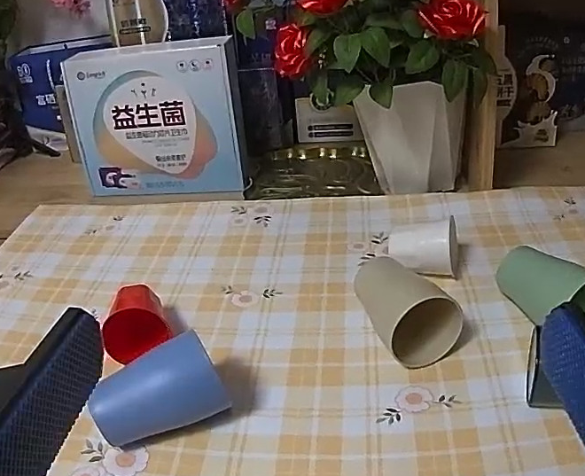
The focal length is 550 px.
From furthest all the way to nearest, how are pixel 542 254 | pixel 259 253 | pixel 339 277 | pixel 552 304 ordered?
pixel 259 253
pixel 339 277
pixel 542 254
pixel 552 304

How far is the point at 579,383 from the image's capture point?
0.313 feet

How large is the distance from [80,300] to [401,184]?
0.460 m

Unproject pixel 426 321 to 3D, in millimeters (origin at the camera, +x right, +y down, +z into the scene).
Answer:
(121, 78, 488)

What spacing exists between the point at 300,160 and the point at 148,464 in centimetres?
63.9

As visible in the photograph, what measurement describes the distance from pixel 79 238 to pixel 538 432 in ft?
1.996

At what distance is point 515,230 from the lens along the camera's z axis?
0.636m

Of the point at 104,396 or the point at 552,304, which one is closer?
the point at 104,396

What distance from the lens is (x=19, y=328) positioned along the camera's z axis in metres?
0.550

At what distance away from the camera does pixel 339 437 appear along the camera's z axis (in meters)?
0.412

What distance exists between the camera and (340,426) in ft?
1.381

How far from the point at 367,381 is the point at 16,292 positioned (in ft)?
1.410

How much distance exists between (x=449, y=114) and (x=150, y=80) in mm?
438

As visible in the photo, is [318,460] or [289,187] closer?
[318,460]

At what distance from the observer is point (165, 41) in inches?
33.41

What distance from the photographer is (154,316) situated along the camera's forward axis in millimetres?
482

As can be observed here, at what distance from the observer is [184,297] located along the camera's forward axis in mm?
588

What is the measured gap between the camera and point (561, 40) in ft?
2.583

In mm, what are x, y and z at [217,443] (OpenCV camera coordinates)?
(-60, 166, 415)

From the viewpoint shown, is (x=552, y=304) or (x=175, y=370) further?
(x=552, y=304)

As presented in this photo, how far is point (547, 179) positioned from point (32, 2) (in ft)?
3.538

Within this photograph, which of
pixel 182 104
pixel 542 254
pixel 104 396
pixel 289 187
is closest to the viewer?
pixel 104 396

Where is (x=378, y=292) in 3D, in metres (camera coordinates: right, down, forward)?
(0.076, 0.049, 0.487)
